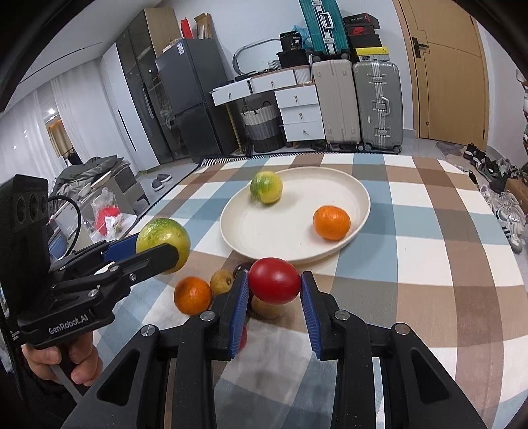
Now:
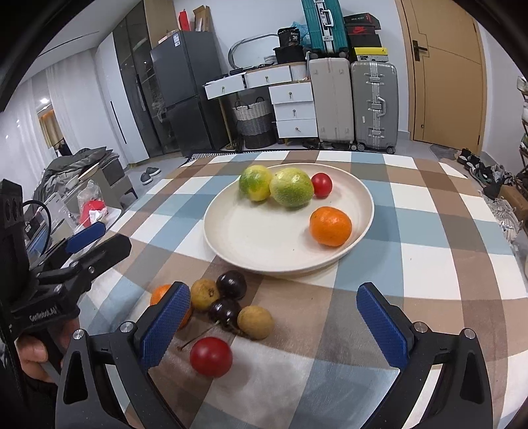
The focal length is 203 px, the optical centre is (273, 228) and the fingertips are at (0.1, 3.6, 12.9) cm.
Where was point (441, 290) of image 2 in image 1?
[433, 277]
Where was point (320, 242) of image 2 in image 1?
[323, 235]
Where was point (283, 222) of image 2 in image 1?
[291, 220]
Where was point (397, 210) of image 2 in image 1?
[394, 206]
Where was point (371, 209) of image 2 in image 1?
[367, 206]
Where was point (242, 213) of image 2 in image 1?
[254, 213]
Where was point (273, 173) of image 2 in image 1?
[281, 177]
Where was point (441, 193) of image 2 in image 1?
[438, 189]
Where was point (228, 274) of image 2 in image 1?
[243, 265]
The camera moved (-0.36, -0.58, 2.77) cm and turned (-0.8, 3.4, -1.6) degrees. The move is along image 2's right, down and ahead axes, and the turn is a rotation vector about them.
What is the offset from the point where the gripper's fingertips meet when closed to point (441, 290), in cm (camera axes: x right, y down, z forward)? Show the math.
Same point in image 1: (433, 277)
Lens distortion: too large to triangulate
Depth by eye ≈ 12.1 cm
Right of the camera ≈ 14.1 cm
Down from the camera ≈ 5.2 cm
Offset = (right, down, depth) - fingertips = (14.1, 5.2, 12.1) - (0.1, 3.6, 12.9) = (14.0, 1.6, -0.8) cm
Between the fingers? no
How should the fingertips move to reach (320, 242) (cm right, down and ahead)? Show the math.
Same point in image 1: (323, 235)
Lens distortion: small
Corrected for the turn = (323, 235) rotated by (0.8, -3.4, 1.6) degrees = (310, 233)
Parallax in x = 310 - 320 = -10 px
Pixels from centre = 310 - 273 = 37 px
Depth = (focal length × move right - pixels from centre × move ahead) / parallax = (203 × (-0.36) - 37 × 2.77) / (-10) = (-73.08 - 102.49) / (-10) = -175.57 / (-10) = 17.6 cm
Right of the camera = (x - centre x) × depth / focal length = (320 - 273) × 17.6 / 203 = 4.1 cm
Down from the camera = (y - centre y) × depth / focal length = (242 - 228) × 17.6 / 203 = 1.2 cm
Offset = (right, down, depth) - fingertips = (4.1, 1.2, 17.6) - (0.1, 3.6, 12.9) = (4.0, -2.4, 4.7) cm
Between the fingers? no
